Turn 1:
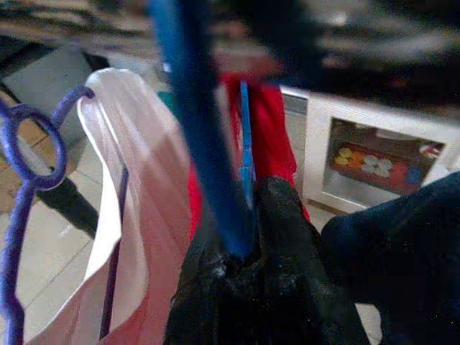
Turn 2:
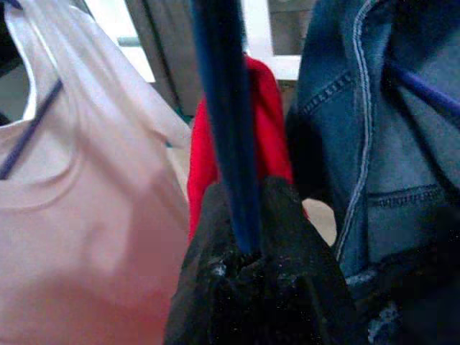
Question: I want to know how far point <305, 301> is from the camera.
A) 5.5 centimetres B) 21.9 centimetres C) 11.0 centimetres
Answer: A

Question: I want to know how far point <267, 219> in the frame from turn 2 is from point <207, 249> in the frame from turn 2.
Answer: 1.5 centimetres

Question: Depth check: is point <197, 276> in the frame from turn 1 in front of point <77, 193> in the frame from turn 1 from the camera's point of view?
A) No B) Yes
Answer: B

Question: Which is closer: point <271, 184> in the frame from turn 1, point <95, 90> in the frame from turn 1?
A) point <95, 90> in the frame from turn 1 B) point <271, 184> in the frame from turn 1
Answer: B

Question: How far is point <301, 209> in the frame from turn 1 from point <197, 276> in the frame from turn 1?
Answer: 3.1 centimetres

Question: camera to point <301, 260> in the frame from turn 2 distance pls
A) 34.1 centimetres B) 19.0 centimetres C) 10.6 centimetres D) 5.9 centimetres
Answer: D

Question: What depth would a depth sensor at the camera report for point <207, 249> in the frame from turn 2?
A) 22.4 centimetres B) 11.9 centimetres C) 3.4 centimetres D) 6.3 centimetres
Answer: D

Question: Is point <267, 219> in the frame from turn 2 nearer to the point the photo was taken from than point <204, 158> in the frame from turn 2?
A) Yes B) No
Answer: A

